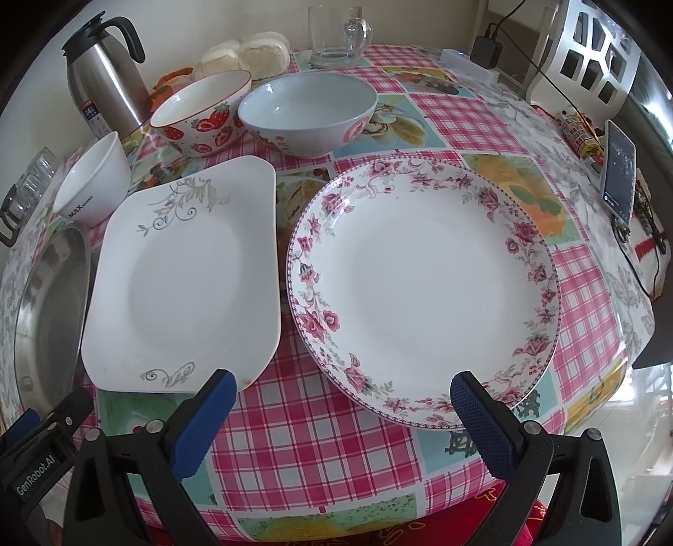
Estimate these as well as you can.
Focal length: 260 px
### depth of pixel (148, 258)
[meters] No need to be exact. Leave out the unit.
0.17

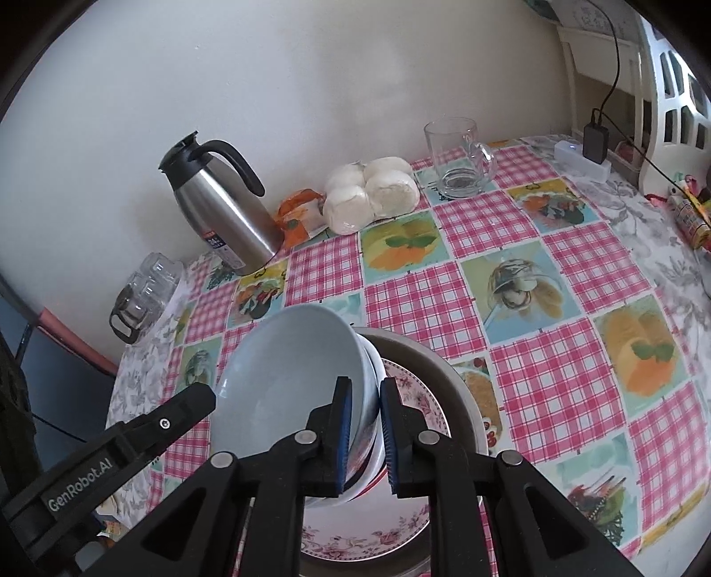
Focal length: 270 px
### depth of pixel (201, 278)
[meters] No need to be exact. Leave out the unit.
0.56

